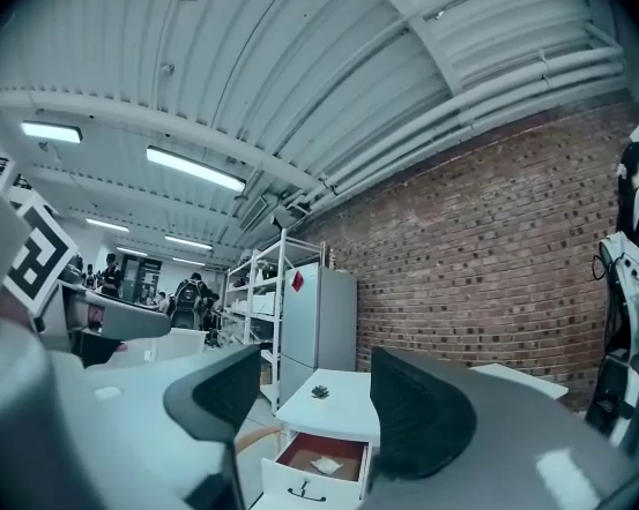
Point <284, 152> is at a depth of 6.0 feet.
Point <346, 267> is at a depth of 6.2 feet.
Point <272, 173> is at a depth of 6.3 feet.
Point <430, 290> is at a depth of 3.8 feet.
Point <342, 224> is at a depth of 6.8 feet.
Point <290, 175> is at a depth of 6.5 feet.
